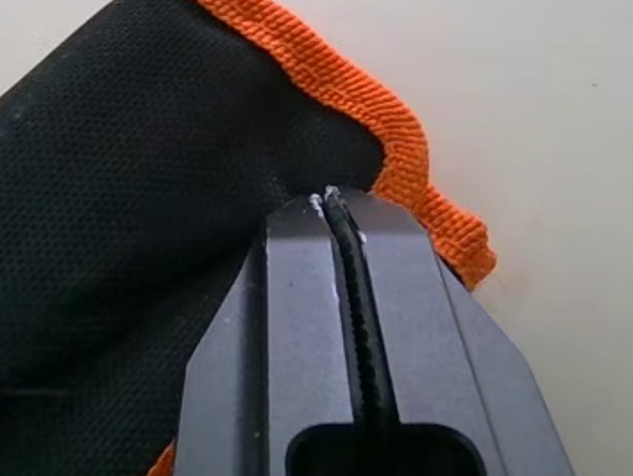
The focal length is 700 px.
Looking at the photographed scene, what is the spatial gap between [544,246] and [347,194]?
4.3 centimetres

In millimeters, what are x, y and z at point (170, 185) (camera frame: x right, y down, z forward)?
(-20, -7, 97)

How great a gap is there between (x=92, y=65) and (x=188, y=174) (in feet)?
0.068

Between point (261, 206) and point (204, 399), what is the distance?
0.149 feet

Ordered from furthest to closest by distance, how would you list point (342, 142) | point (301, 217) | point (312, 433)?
point (342, 142)
point (301, 217)
point (312, 433)

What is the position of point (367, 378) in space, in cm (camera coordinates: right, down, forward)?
(0.4, 1.2, 6.2)

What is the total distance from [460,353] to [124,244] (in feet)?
0.161

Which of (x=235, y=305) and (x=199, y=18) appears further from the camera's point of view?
(x=199, y=18)

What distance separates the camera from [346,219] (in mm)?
78

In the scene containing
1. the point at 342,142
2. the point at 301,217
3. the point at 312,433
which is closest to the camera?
the point at 312,433

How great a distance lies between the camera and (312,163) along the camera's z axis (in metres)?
0.103

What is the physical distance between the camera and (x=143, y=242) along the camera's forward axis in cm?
9.4

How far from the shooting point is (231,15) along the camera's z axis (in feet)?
0.352

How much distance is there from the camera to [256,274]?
72 millimetres

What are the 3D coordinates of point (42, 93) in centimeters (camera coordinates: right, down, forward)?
(-3.8, -2.0, 9.3)

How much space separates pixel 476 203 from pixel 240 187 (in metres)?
0.041

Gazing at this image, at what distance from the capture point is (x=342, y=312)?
66mm

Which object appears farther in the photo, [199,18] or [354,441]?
[199,18]

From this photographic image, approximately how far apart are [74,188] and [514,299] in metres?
0.067

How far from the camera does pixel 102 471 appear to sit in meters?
0.082

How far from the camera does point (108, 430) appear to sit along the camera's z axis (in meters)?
0.085

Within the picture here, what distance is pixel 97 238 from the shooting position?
0.091m
